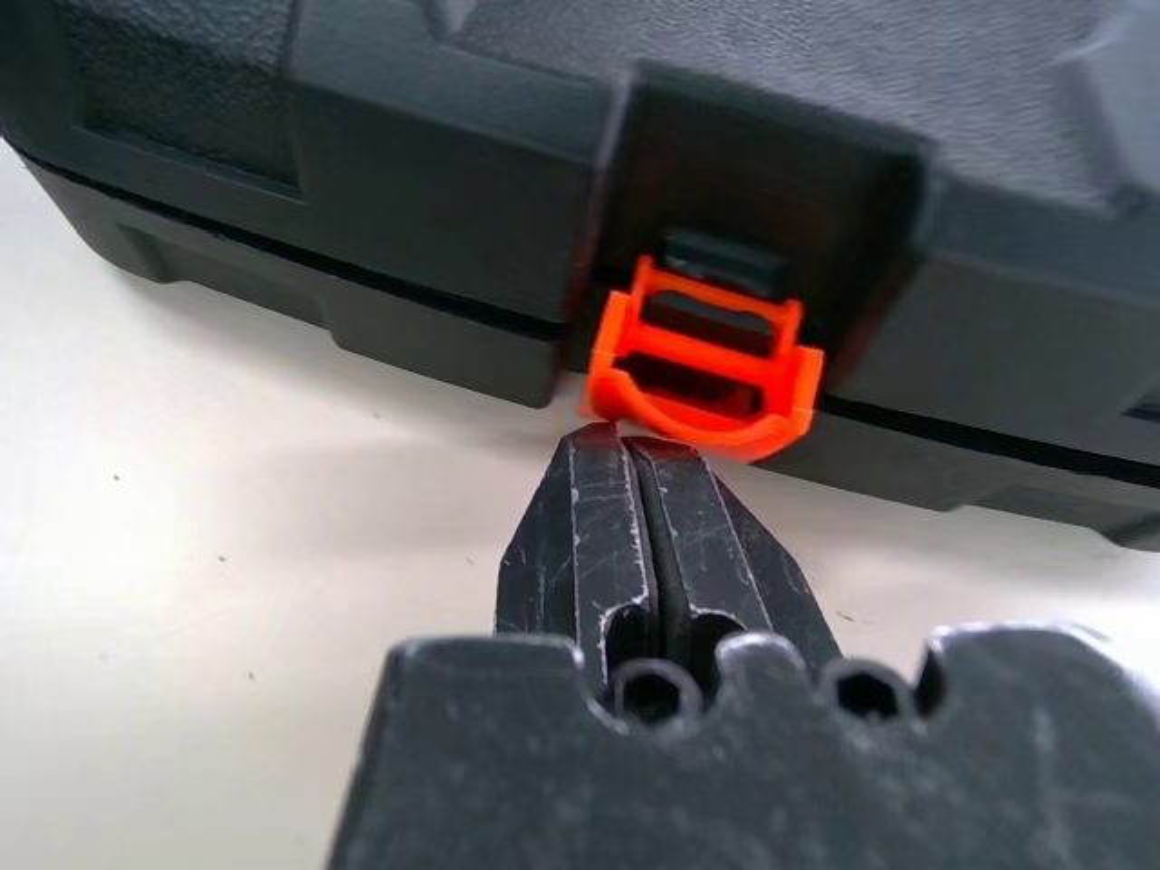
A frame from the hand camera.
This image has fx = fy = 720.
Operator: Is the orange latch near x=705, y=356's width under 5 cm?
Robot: Yes
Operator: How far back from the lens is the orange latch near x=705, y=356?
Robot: Approx. 8.9 cm
